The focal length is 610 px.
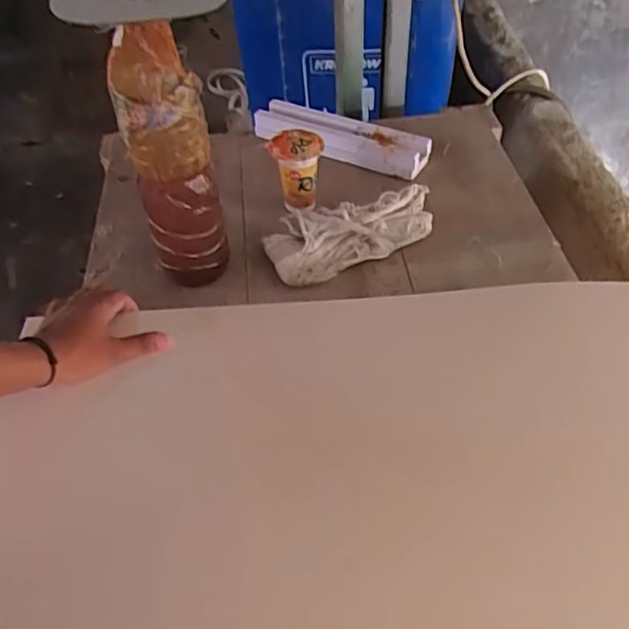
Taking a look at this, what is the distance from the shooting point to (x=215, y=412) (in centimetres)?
59.7

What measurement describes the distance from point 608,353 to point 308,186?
429 mm

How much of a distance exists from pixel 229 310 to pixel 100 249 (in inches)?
10.05

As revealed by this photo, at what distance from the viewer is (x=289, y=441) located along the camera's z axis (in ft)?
1.921

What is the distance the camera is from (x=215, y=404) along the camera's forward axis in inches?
23.59

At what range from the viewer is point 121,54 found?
0.580 meters

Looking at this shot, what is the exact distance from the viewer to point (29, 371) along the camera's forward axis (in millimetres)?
552

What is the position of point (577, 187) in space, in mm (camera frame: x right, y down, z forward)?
(544, -262, 1235)

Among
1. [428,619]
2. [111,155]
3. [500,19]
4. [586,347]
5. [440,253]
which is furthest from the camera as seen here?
[500,19]

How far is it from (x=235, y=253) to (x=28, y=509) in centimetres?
37.9

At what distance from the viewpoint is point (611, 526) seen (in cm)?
59.2

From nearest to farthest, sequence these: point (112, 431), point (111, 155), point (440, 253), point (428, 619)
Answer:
point (428, 619), point (112, 431), point (440, 253), point (111, 155)

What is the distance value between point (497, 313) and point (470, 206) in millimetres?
245

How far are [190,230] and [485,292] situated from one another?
1.103ft

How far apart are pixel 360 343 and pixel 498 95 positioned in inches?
43.06

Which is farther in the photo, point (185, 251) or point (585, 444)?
point (185, 251)

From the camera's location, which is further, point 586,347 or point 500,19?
point 500,19

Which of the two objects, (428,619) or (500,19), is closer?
(428,619)

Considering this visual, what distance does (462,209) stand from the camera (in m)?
0.848

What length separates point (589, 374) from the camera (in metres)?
0.647

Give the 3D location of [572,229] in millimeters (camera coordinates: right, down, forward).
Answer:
(531, -175, 1225)

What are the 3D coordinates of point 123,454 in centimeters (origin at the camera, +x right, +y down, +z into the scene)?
(-18.4, 13.5, 58.9)

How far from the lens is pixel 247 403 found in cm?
60.0
